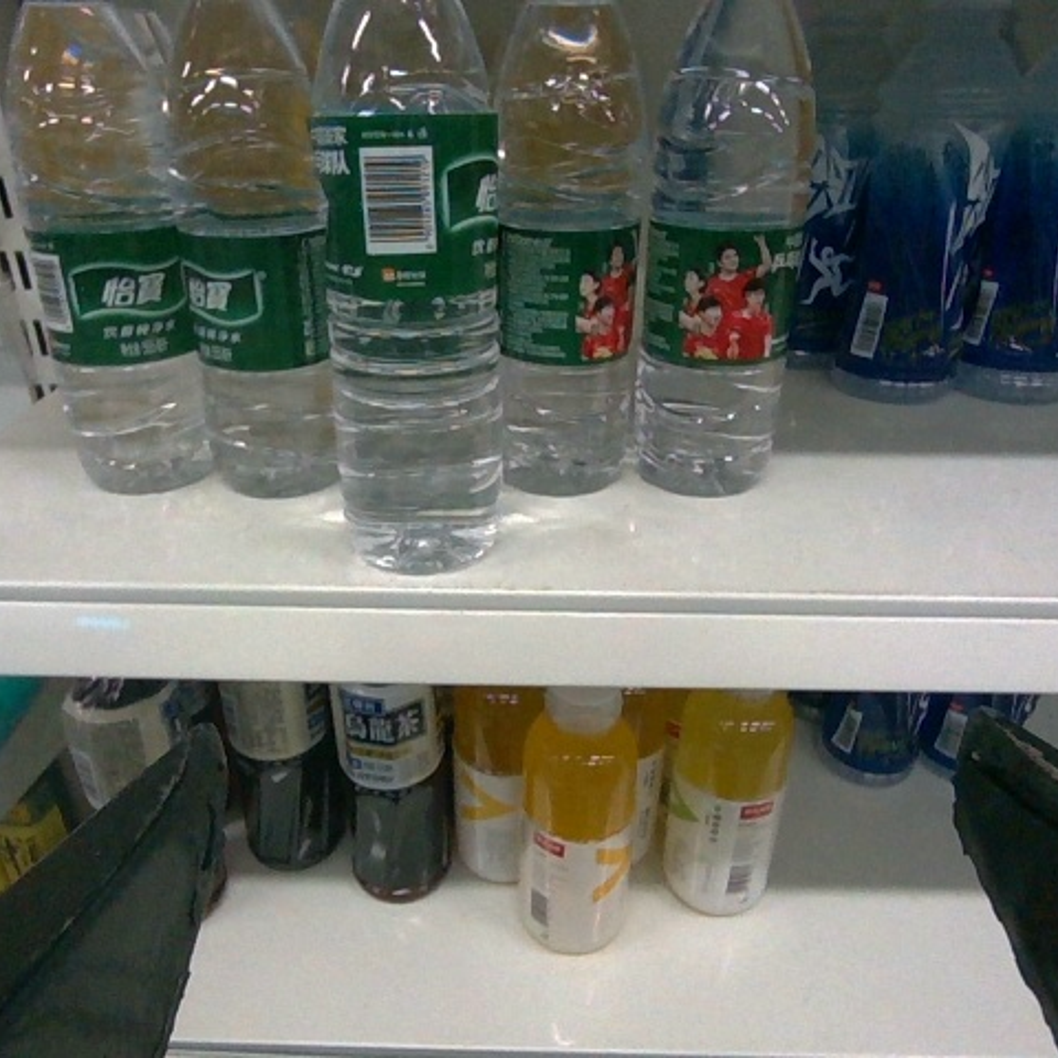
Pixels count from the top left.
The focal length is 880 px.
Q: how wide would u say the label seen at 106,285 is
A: 5.6 centimeters
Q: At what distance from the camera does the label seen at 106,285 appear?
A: 35.9 centimeters
